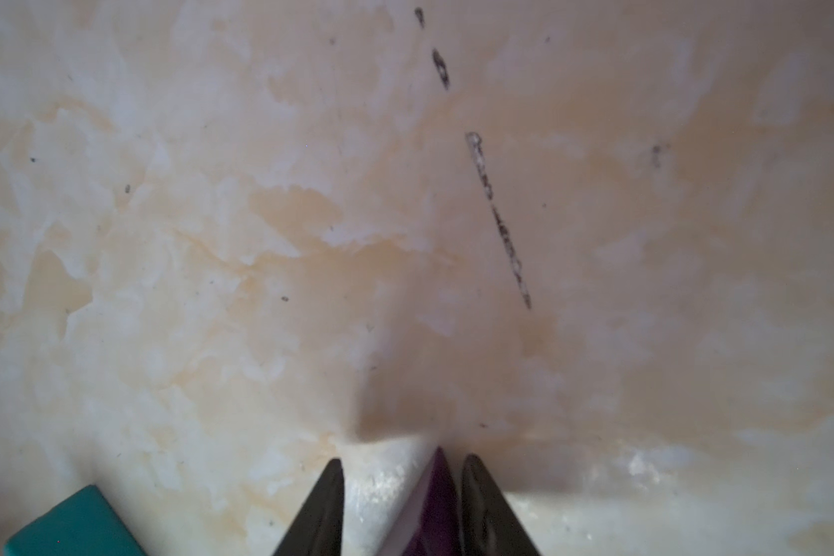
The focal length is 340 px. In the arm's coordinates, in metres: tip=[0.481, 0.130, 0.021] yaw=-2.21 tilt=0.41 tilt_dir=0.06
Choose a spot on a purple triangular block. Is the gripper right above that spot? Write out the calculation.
Purple triangular block: at (430, 525)
Spot straight below the gripper: (402, 463)
Offset right in the picture ≈ 0.013 m
Offset up in the picture ≈ 0.001 m
Picture right, in the arm's axes = (cos(yaw), sin(yaw)) = (cos(-2.21), sin(-2.21)) = (-0.597, -0.803)
Picture up, in the arm's axes = (-sin(yaw), cos(yaw)) = (0.803, -0.597)
Move = offset right × picture right + offset up × picture up = 0.013 × (-0.597, -0.803) + 0.001 × (0.803, -0.597) = (-0.007, -0.011) m
Goal = tip + move = (0.481, 0.130) + (-0.007, -0.011) = (0.474, 0.119) m
Length of the move = √((-0.007)² + (-0.011)²) = 0.013 m
Lined up (within 0.02 m)? 0.013 < 0.02, so yes
